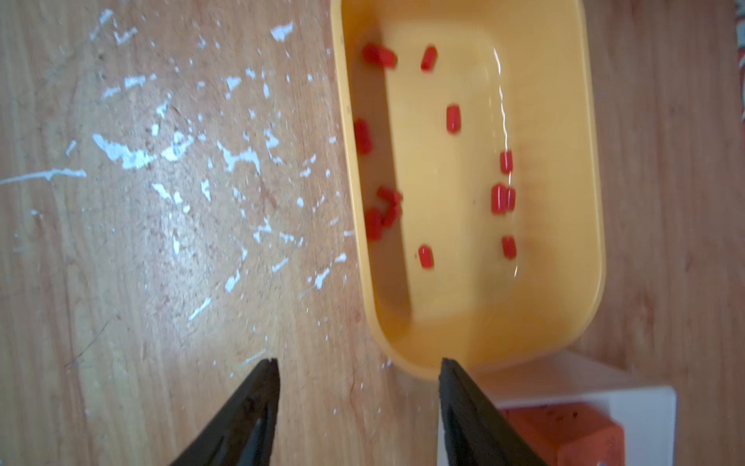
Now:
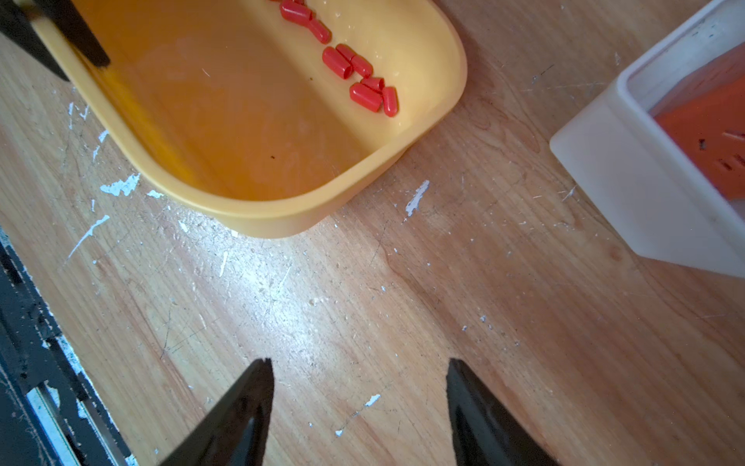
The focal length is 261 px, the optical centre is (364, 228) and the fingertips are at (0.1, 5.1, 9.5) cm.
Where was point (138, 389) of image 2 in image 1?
[13, 385]
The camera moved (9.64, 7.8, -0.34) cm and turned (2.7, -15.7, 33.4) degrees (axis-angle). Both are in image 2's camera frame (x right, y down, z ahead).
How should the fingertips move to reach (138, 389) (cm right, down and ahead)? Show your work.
Same point in image 1: (13, 385)
Lens distortion: small
With the camera's turn undone = (13, 385) rotated by (-2.7, 15.7, -33.4) degrees = (260, 487)
Parallax in x = 260 - 138 = 122 px
Pixels from centre = 260 - 364 = -104 px
Depth = (focal length * move right - pixels from centre * move ahead) / parallax = (261 * 9.64 - (-104) * (-0.34)) / 122 = (2516.04 - 35.36) / 122 = 2480.68 / 122 = 20.3 cm
Right of the camera: about -17.6 cm
Down from the camera: about 11.7 cm
From the fingertips = (right, down, depth) - fingertips = (-17.6, 11.7, 20.3) - (0.1, 5.1, 9.5) = (-17.7, 6.6, 10.8) cm
Between the fingers? no
